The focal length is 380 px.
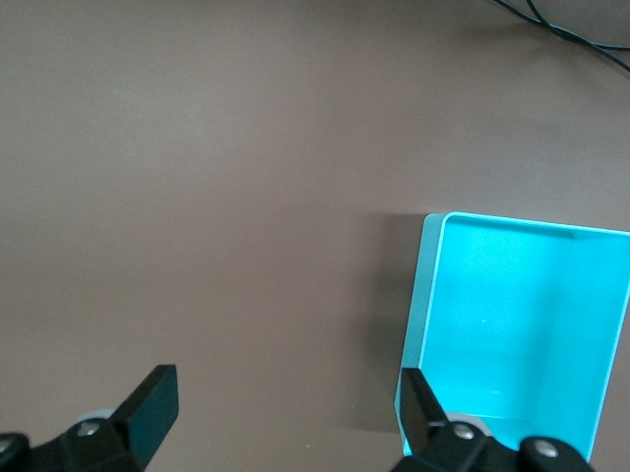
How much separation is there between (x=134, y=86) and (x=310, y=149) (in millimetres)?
250

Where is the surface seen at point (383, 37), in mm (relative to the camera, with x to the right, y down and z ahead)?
(88, -266, 503)

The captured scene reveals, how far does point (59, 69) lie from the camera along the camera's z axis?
50.1 cm

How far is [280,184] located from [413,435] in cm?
43.2

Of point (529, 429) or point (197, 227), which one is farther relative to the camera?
point (529, 429)

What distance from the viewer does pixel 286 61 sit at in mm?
505

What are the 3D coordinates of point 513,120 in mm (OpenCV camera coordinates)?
(270, -162, 522)

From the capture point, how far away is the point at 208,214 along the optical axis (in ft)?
1.75

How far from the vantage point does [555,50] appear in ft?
1.67

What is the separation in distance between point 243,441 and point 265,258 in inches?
11.40

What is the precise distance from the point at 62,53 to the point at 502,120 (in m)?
0.60

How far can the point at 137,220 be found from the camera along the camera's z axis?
20.90 inches

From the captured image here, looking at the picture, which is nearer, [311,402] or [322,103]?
[322,103]

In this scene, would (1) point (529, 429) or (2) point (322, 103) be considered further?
(1) point (529, 429)

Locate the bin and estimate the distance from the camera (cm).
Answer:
(512,325), 56.4 cm

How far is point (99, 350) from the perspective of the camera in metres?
0.56

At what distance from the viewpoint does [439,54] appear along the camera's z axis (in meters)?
0.51

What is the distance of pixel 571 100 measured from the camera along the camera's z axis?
20.44 inches
